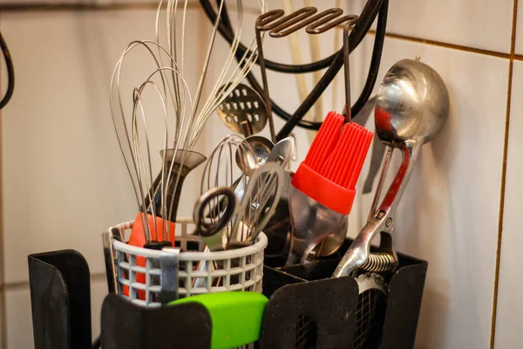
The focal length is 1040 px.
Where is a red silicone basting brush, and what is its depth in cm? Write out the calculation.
Pixel: (326, 183)
Edge pixels: (295, 263), (350, 122)
Size in pixels = sqrt((350 - 295)^2 + (263 - 122)^2) = 151 px
Physical size ≈ 11.5 cm
Depth = focal length * physical size / size in pixels = 1040 * 11.5 / 151 = 79.2 cm
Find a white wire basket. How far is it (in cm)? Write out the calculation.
Pixel: (179, 267)
Edge pixels: (105, 265), (262, 269)
Size in pixels = sqrt((262 - 105)^2 + (269 - 265)^2) = 157 px
Physical size ≈ 11.1 cm
Depth = focal length * physical size / size in pixels = 1040 * 11.1 / 157 = 73.5 cm
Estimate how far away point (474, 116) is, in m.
0.81
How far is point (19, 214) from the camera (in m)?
1.03
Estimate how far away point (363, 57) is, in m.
0.94
